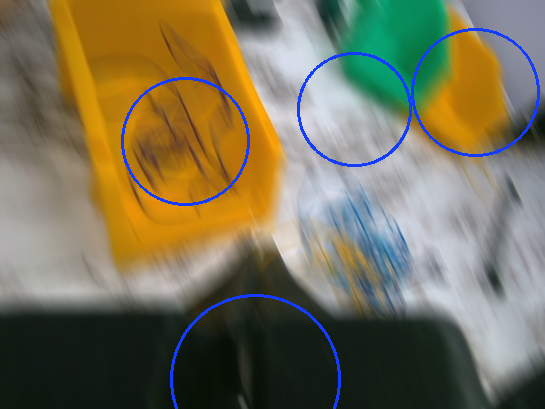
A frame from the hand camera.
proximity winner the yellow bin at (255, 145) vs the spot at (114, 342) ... The spot at (114, 342).
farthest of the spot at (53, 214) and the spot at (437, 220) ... The spot at (437, 220).
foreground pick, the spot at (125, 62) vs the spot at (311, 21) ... The spot at (125, 62).
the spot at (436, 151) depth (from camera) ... 48.6 centimeters.
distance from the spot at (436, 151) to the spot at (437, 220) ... 11.7 centimeters.
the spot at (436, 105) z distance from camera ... 44.0 centimeters.
